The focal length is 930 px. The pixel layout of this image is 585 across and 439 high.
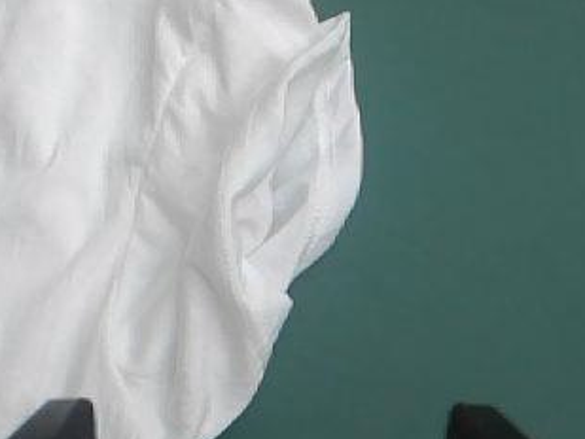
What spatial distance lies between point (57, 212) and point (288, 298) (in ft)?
0.295

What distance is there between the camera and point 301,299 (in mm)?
354

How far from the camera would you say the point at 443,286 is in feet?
1.193

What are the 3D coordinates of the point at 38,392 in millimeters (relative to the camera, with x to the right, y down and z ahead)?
(-89, 61, 325)

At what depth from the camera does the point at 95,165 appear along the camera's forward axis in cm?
34.5

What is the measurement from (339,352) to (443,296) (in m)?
0.047

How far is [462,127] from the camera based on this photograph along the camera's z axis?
37.5 cm

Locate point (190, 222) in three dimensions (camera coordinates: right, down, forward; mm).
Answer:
(-37, 1, 340)

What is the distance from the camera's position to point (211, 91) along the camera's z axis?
0.347 meters

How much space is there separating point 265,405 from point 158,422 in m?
0.044

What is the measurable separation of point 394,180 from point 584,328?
0.093 m

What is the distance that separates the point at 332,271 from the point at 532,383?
88 millimetres

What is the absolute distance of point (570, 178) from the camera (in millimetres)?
378

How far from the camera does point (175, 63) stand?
0.350 meters

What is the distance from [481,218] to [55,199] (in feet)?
0.538

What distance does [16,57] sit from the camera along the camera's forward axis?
0.347 metres

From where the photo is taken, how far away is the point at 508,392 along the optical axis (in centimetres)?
36.1

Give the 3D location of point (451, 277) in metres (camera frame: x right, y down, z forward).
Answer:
(0.062, 0.022, 0.365)
